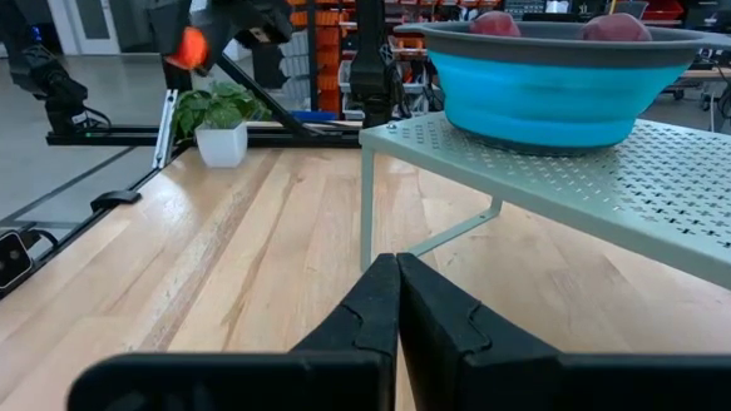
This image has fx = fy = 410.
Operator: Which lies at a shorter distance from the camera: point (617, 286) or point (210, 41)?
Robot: point (210, 41)
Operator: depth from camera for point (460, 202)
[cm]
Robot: 57.1
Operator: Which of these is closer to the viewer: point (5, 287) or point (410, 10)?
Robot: point (5, 287)
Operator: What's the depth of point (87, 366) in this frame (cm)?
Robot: 30.9
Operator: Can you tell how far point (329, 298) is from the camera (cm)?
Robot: 38.6
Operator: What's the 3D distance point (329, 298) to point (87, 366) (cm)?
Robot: 20.2
